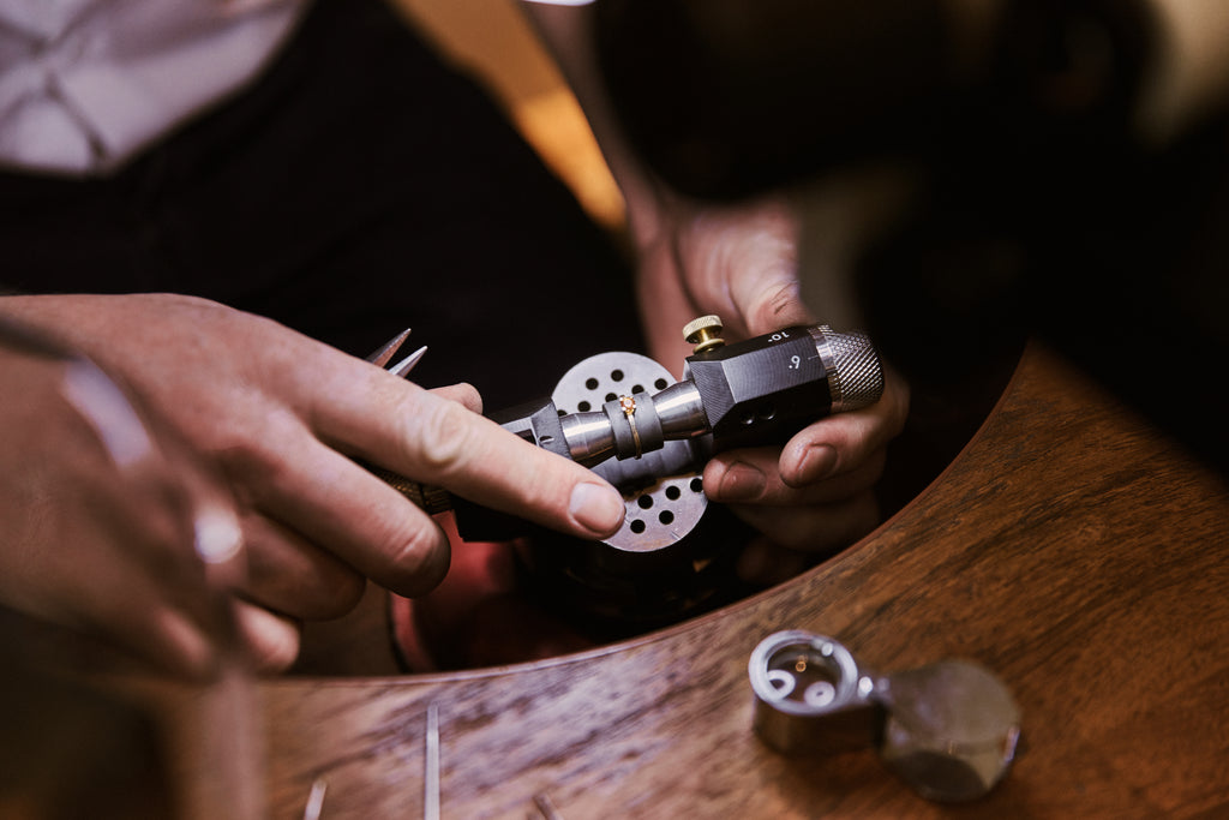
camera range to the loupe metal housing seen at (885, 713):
8.0in
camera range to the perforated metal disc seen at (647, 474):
10.4in
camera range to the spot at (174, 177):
13.7in
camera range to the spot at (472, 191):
15.1in
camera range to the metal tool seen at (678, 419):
9.9in
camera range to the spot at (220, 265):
13.5in
